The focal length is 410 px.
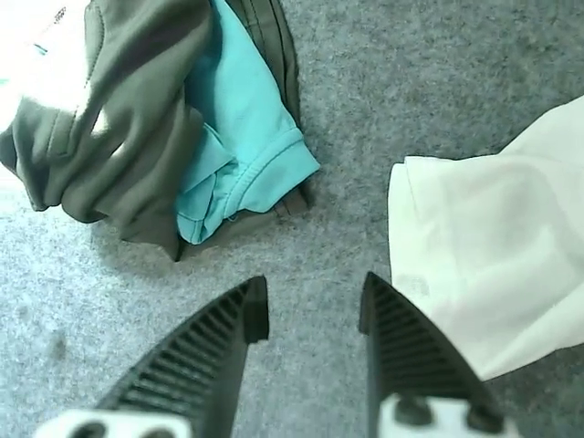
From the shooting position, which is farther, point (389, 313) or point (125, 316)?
point (125, 316)

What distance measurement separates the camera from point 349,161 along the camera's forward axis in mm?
263

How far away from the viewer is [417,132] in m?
0.259

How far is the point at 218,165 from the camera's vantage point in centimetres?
23.7

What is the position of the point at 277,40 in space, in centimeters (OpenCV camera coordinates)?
(-0.8, -11.3, 26.1)

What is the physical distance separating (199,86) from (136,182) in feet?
0.228

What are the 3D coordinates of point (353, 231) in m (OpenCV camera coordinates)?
(0.040, 0.007, 0.262)

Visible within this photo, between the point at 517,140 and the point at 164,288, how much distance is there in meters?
0.235

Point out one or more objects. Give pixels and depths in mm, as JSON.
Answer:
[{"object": "teal shirt", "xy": [247, 119], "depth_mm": 237}, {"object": "dark grey shirt", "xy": [119, 137], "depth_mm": 193}]

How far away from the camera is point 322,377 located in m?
0.260

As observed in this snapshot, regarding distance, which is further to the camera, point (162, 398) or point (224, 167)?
point (224, 167)

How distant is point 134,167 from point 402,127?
6.35 inches

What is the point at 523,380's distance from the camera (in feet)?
0.822

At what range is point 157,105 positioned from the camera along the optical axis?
198 millimetres

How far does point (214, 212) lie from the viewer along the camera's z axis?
0.249m

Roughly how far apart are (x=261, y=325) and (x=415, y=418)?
0.058m

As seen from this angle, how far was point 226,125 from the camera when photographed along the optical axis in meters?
0.241

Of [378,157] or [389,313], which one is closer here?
[389,313]
